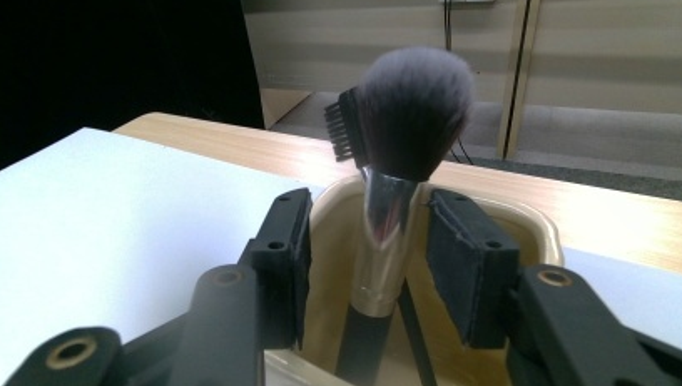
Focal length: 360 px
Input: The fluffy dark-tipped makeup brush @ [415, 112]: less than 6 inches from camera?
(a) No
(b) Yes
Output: (b)
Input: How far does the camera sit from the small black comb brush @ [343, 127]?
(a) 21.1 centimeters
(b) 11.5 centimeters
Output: (b)
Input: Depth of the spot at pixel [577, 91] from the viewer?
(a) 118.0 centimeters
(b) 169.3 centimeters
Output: (a)
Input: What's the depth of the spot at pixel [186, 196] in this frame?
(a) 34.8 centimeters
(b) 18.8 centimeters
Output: (a)
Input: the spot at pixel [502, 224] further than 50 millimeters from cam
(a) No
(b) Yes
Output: (b)
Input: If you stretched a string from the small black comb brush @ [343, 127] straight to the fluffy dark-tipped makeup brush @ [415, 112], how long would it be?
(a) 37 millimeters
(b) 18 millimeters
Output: (a)
